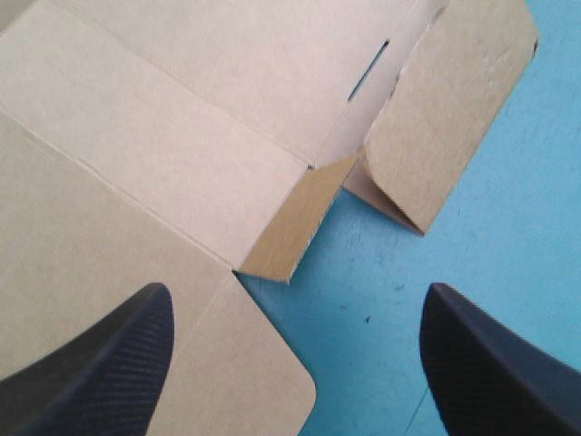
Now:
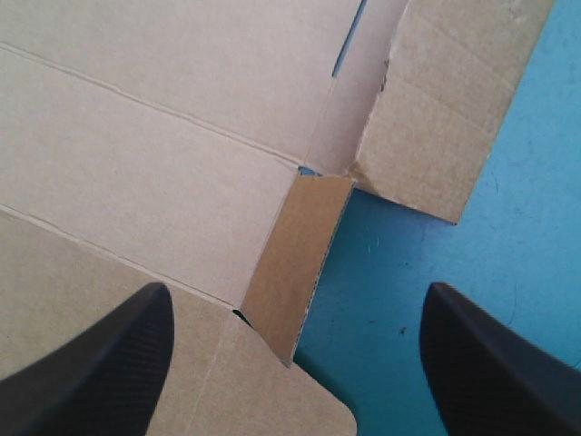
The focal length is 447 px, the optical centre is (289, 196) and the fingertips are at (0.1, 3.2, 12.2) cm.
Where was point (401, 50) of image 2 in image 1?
[409, 71]
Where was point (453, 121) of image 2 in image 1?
[434, 143]
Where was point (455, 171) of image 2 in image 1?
[430, 185]
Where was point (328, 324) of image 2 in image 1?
[306, 304]
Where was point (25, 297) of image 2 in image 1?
[50, 229]
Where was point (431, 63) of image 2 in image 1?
[427, 90]
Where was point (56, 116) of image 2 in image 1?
[121, 85]
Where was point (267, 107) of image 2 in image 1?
[292, 115]
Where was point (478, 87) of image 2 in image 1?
[456, 124]
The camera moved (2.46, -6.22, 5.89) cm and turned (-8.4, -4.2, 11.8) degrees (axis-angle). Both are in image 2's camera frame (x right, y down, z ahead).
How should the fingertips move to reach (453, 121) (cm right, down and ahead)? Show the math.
Same point in image 1: (434, 143)
Lens distortion: small
Corrected for the turn = (434, 143) rotated by (8.4, 4.2, -11.8) degrees = (455, 39)
Shift in y = 39 - 121 = -82 px
Pixels from centre = 39 - 196 = -157 px
Depth = (focal length * move down - pixels from centre * move ahead) / shift = (447 * (-6.22) - (-157) * 5.89) / (-82) = (-2780.34 - (-924.73)) / (-82) = -1855.61 / (-82) = 22.6 cm
Right of the camera = (x - centre x) * depth / focal length = (453 - 289) * 22.6 / 447 = 8.3 cm
Down from the camera = (y - centre y) * depth / focal length = (121 - 196) * 22.6 / 447 = -3.8 cm
From the fingertips = (right, down, depth) - fingertips = (8.3, -3.8, 22.6) - (0.1, 3.2, 12.2) = (8.2, -7.0, 10.4) cm
Between the fingers? no
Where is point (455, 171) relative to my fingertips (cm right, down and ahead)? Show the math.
Same point in image 1: (430, 185)
Lens distortion: small
Corrected for the turn = (430, 185) rotated by (8.4, 4.2, -11.8) degrees = (458, 84)
Shift in y = 84 - 171 = -87 px
Pixels from centre = 84 - 196 = -112 px
Depth = (focal length * move down - pixels from centre * move ahead) / shift = (447 * (-6.22) - (-112) * 5.89) / (-87) = (-2780.34 - (-659.68)) / (-87) = -2120.66 / (-87) = 24.4 cm
Right of the camera = (x - centre x) * depth / focal length = (455 - 289) * 24.4 / 447 = 9.1 cm
Down from the camera = (y - centre y) * depth / focal length = (171 - 196) * 24.4 / 447 = -1.4 cm
From the fingertips = (right, down, depth) - fingertips = (9.1, -1.4, 24.4) - (0.1, 3.2, 12.2) = (9.0, -4.6, 12.2) cm
Between the fingers? no
